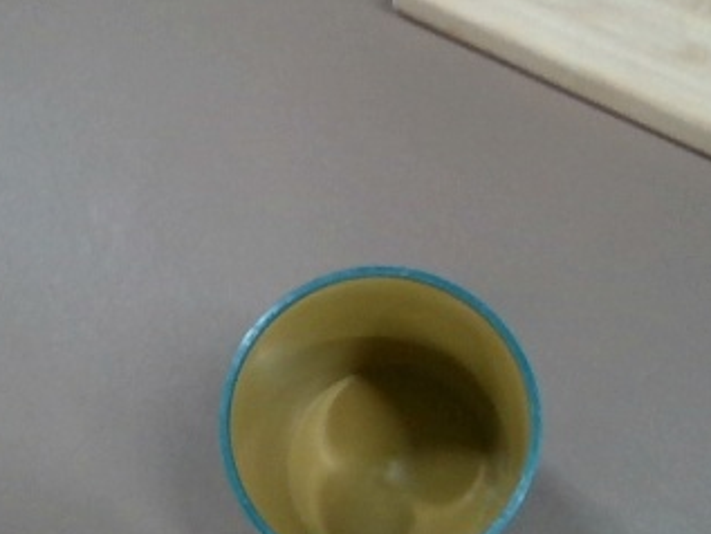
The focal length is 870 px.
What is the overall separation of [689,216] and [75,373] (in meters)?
0.245

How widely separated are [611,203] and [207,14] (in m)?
0.195

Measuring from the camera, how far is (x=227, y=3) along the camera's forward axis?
1.302 feet

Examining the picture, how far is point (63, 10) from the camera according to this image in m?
0.402

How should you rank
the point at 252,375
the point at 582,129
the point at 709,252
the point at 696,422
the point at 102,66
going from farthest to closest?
the point at 102,66 → the point at 582,129 → the point at 709,252 → the point at 696,422 → the point at 252,375

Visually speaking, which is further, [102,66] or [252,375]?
[102,66]

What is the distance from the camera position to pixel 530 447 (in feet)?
0.721

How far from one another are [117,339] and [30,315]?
0.132 feet

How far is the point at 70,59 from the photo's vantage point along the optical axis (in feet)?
1.283

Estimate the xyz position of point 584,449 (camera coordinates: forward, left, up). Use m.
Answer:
(0.314, -0.079, -0.064)

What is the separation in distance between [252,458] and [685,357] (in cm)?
16.6

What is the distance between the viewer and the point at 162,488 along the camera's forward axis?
31.7cm

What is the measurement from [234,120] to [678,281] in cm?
18.8

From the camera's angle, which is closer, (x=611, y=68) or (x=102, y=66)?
(x=611, y=68)

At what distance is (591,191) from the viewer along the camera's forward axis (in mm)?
350

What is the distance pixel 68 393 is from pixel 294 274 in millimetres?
101

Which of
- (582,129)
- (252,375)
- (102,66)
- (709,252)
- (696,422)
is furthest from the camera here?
(102,66)

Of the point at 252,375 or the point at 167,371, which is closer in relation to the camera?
the point at 252,375

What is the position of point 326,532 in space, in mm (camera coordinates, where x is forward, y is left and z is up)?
(302, 11, -92)

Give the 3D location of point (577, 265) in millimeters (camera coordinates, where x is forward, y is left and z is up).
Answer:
(339, -83, 0)

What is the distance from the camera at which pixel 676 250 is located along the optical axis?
0.339 metres

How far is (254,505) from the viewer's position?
0.219 meters

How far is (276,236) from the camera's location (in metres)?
0.352
